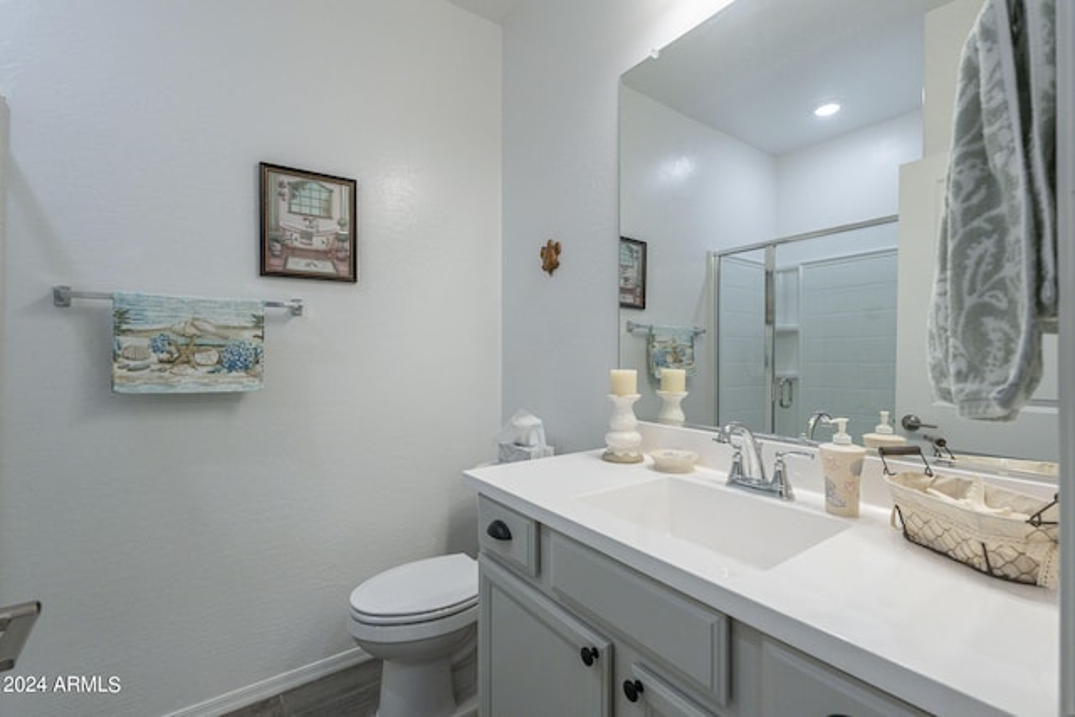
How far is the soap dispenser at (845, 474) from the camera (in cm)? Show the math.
Edge pixels: (842, 417), (842, 517)
Physical size ≈ 19.4 cm
Size in the image = 517 - 417 = 100 px
Focal length ≈ 490 px
Distance = focal length · physical size / size in the image = 490 · 19.4 / 100 = 95.1 cm
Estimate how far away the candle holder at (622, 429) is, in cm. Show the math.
Edge pixels: (622, 395), (622, 463)
Physical size ≈ 20.2 cm
Size in the image = 463 - 395 = 68 px
Distance = focal length · physical size / size in the image = 490 · 20.2 / 68 = 145.6 cm
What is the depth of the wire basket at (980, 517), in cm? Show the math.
Edge pixels: (886, 485), (1059, 545)
Physical size ≈ 27.3 cm
Size in the image = √((1059 - 886)² + (545 - 485)²) = 183 px
Distance = focal length · physical size / size in the image = 490 · 27.3 / 183 = 73.1 cm
